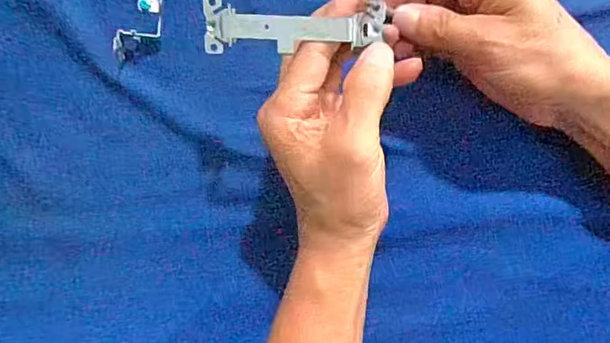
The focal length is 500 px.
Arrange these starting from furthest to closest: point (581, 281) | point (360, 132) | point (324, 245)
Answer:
point (581, 281)
point (324, 245)
point (360, 132)

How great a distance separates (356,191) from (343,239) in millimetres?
32

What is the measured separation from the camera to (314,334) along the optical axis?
0.937ft

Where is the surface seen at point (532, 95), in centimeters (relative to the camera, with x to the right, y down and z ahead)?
(13.4, -4.5, 28.1)

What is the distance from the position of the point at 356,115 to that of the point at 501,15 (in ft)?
0.342

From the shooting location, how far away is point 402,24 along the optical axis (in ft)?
0.961

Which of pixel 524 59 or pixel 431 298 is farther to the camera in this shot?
pixel 431 298

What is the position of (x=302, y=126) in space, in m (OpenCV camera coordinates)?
(-0.001, -0.024, 0.266)

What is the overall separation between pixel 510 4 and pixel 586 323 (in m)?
0.217

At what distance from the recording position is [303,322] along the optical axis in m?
0.284

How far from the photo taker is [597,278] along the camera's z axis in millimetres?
316

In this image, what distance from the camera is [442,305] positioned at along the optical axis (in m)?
0.341

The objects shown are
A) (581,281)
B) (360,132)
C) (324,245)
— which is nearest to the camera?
(360,132)

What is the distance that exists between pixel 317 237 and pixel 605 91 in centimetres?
18.0

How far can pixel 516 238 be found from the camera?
333 mm

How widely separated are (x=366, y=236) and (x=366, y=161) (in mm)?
48

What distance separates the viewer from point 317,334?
0.940 feet

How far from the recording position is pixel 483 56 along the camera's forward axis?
0.904ft

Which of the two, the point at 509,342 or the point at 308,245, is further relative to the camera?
the point at 509,342

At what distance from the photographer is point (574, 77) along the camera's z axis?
26.0cm

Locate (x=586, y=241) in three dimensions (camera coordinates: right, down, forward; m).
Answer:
(0.188, 0.047, 0.317)

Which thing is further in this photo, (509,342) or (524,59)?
(509,342)

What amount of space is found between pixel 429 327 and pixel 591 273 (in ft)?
0.378
